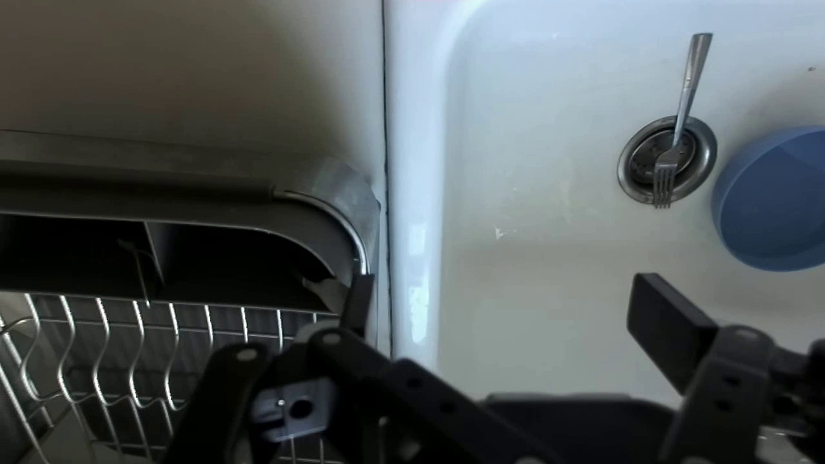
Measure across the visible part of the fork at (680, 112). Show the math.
Real size ≈ 20.9 cm
Edge pixels: (656, 208), (700, 34)
Size in the image = √((700 - 656)² + (208 - 34)²) = 179 px
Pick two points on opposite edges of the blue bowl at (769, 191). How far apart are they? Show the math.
Real size ≈ 16.1 cm
Edge pixels: (768, 136), (768, 270)
Size in the image = 270 - 136 = 134 px
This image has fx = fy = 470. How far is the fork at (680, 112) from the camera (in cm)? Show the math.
Depth = focal length · real size / size in the image = 470 · 20.9 / 179 = 54.9 cm
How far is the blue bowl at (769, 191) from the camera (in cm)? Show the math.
Depth = focal length · real size / size in the image = 470 · 16.1 / 134 = 56.5 cm
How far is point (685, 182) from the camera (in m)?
0.60
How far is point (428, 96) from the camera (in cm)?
35.1
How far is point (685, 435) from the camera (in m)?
0.07
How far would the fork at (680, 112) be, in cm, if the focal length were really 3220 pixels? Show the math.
Depth = focal length · real size / size in the image = 3220 · 20.9 / 179 = 376.0 cm
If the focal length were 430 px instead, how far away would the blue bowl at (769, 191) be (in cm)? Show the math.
Depth = focal length · real size / size in the image = 430 · 16.1 / 134 = 51.7 cm
